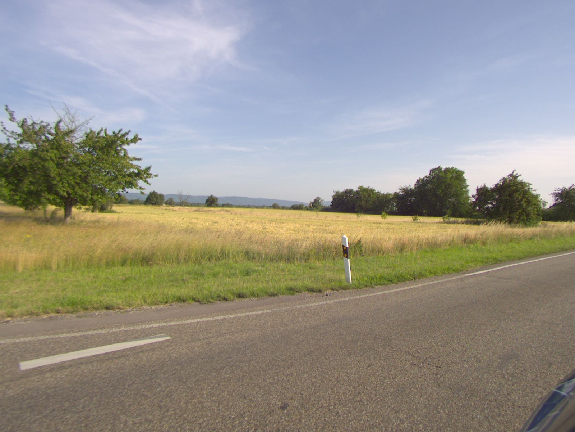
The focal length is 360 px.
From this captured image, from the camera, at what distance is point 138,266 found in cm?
1044

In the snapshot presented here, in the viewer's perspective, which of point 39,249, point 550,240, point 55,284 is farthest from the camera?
point 550,240

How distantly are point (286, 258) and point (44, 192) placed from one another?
18.6 metres

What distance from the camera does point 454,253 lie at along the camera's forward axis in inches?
496

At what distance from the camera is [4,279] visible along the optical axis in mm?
8461

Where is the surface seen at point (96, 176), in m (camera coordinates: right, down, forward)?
(-13.30, -2.61, 24.35)

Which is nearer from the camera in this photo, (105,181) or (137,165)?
(105,181)

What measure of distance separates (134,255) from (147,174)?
54.0ft

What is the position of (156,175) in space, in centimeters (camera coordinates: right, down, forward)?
(-975, -287, 2627)

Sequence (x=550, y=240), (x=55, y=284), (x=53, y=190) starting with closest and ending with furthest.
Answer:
1. (x=55, y=284)
2. (x=550, y=240)
3. (x=53, y=190)

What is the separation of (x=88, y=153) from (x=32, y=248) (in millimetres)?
12681

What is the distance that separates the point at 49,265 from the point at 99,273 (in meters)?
1.95

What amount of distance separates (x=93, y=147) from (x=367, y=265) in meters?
22.2

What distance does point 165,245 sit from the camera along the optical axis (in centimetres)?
1129

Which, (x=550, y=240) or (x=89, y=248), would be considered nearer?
(x=89, y=248)

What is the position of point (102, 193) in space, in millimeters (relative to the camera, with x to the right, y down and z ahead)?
(-13805, -1601, 26180)

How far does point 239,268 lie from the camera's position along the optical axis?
389 inches

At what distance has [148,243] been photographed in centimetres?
1260

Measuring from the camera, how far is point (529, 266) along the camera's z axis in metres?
10.6

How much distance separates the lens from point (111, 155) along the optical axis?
81.6 ft

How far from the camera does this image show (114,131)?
84.1ft

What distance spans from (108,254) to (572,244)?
20.1 meters

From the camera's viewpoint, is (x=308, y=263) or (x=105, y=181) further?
(x=105, y=181)
